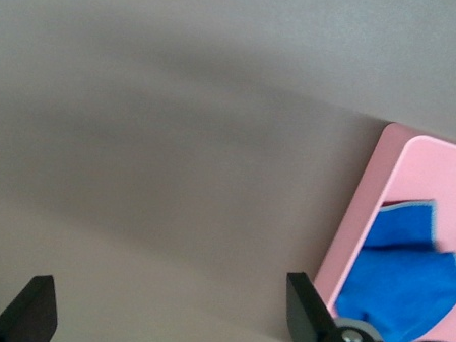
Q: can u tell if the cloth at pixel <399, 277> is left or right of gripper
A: right
